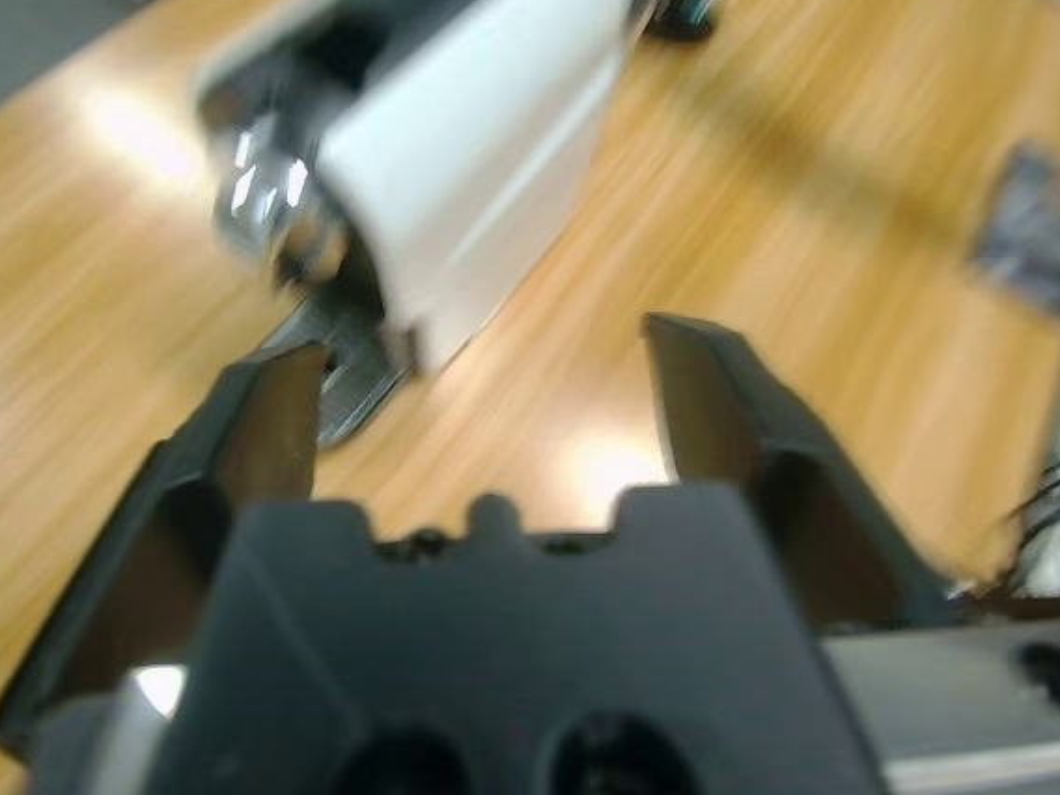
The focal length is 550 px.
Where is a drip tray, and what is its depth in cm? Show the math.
Position in the image: (361, 374)
Edge pixels: (299, 306), (369, 417)
Span in the image = √((369 − 299)² + (417 − 306)²) = 131 px
Actual span ≈ 8.9 cm
Distance from the camera = focal length × actual span / span in the image = 550 × 8.9 / 131 = 37.4 cm
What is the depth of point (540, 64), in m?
0.246
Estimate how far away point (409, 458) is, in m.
0.364
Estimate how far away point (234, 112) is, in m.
0.213
